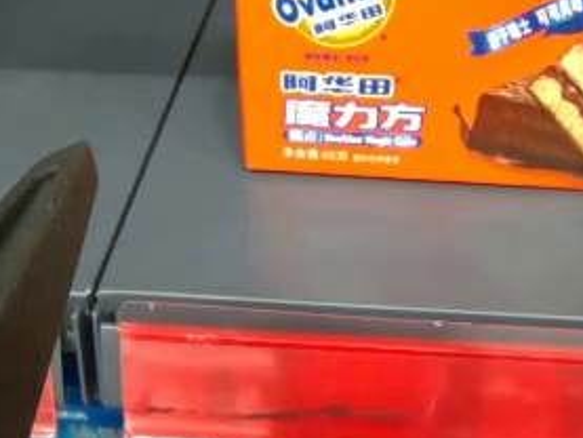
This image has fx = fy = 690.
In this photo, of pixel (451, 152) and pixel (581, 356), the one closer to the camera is pixel (581, 356).
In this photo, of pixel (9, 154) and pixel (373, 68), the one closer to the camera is pixel (373, 68).
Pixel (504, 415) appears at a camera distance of 225 millimeters.
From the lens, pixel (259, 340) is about 223 millimeters away.
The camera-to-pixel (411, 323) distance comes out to 219 millimeters.
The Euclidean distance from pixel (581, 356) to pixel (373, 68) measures 120 millimeters.
